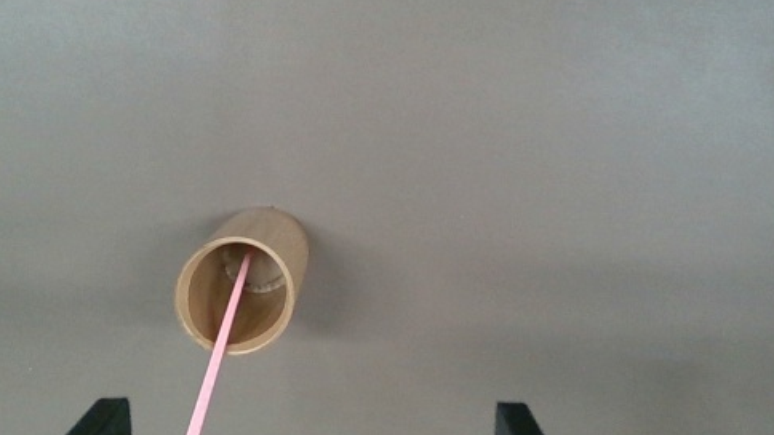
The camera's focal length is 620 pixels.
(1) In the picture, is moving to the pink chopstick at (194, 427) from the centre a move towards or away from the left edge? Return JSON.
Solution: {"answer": "towards"}
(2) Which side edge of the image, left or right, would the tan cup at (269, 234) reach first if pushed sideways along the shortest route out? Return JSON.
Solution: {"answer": "left"}
